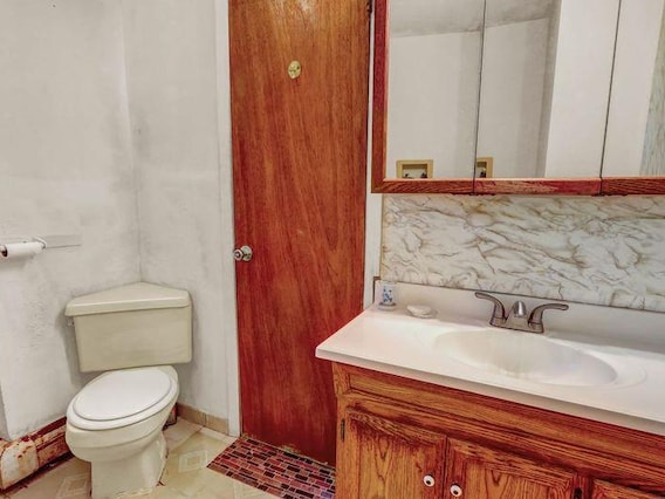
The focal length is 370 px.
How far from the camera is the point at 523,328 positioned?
3.86ft

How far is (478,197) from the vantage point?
4.20 ft

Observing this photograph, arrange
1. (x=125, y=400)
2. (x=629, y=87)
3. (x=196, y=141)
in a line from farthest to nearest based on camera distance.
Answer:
(x=196, y=141), (x=125, y=400), (x=629, y=87)

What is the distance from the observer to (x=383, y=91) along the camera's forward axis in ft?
4.07

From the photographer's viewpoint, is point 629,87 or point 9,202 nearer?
point 629,87

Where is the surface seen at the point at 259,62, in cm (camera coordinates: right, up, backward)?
(-31, 79, -158)

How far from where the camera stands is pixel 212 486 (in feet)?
5.26

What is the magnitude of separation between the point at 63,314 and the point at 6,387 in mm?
342

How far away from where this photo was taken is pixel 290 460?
1744 mm

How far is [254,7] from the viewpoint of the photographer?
1.55 meters

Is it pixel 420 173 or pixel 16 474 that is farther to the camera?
pixel 16 474

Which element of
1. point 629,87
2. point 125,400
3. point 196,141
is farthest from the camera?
point 196,141

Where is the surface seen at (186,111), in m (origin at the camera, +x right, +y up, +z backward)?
(-0.69, 0.65, -1.79)

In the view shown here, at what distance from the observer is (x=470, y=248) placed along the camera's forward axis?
51.7 inches

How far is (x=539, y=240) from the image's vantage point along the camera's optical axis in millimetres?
1210

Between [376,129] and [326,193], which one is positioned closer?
[376,129]

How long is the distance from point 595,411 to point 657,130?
2.59 ft

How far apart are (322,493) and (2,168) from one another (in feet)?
6.06

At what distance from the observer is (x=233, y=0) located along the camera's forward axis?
1591 mm

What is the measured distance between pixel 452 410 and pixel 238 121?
1.42 meters

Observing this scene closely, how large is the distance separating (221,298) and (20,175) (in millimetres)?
961

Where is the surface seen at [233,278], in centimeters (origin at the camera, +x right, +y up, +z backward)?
(-47, -14, -180)

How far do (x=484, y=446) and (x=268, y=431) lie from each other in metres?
1.22
